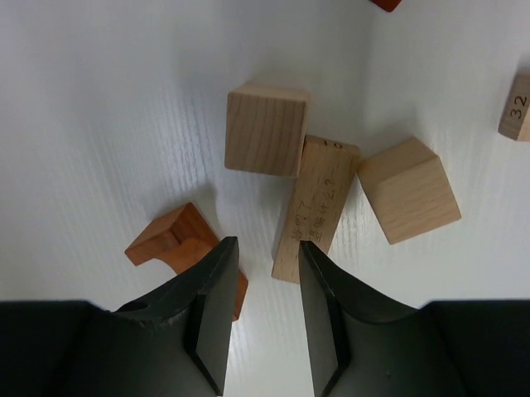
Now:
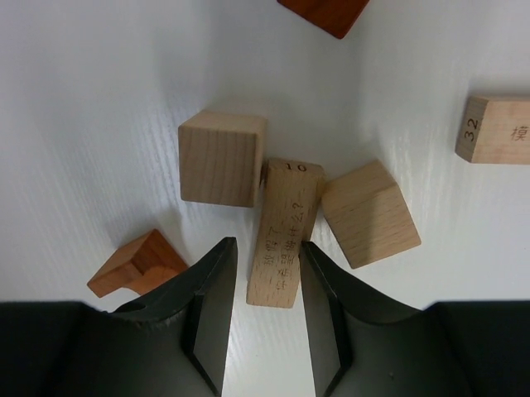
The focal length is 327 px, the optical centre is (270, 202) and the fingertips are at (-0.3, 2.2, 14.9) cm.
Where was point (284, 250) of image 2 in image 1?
[313, 226]
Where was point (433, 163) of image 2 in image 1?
[474, 141]
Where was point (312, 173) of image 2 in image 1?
[347, 151]
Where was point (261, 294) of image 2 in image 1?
[286, 268]
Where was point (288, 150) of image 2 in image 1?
[325, 127]
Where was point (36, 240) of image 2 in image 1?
[74, 209]
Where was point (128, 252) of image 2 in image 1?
[165, 222]
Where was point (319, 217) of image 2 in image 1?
[355, 193]
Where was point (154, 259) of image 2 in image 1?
[190, 230]
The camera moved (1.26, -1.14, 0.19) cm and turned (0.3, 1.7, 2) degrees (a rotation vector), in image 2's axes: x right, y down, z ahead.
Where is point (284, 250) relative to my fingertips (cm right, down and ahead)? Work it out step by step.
In image 1: (313, 226)
Lens distortion: small
Without the rotation = (313, 226) rotated by (-0.3, -1.7, -2) degrees = (304, 226)
Disparity in y = 226 - 250 = -24 px
Pixels from centre = 226 - 202 = 24 px
Depth = (focal length * move down - pixels from centre * move ahead) / disparity = (327 * (-1.14) - 24 * 0.19) / (-24) = (-372.78 - 4.56) / (-24) = -377.34 / (-24) = 15.7 cm
Right of the camera = (x - centre x) * depth / focal length = (284 - 270) * 15.7 / 327 = 0.7 cm
Down from the camera = (y - centre y) * depth / focal length = (250 - 202) * 15.7 / 327 = 2.3 cm
From the fingertips = (right, down, depth) - fingertips = (0.7, 2.3, 15.7) - (-0.3, 2.2, 14.9) = (1.0, 0.1, 0.8) cm
Between the fingers? yes
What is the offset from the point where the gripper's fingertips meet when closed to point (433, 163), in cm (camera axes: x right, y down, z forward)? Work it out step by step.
In image 1: (474, 141)
Lens distortion: small
Without the rotation = (474, 141) rotated by (-0.3, -1.7, -2) degrees = (458, 137)
Disparity in y = 137 - 163 = -26 px
Pixels from centre = 137 - 202 = -65 px
Depth = (focal length * move down - pixels from centre * move ahead) / disparity = (327 * (-1.14) - (-65) * 0.19) / (-26) = (-372.78 - (-12.35)) / (-26) = -360.43 / (-26) = 13.9 cm
Right of the camera = (x - centre x) * depth / focal length = (433 - 270) * 13.9 / 327 = 6.9 cm
Down from the camera = (y - centre y) * depth / focal length = (163 - 202) * 13.9 / 327 = -1.7 cm
From the fingertips = (right, down, depth) - fingertips = (6.9, -1.7, 13.9) - (-0.3, 2.2, 14.9) = (7.2, -3.9, -1.0) cm
Between the fingers? no
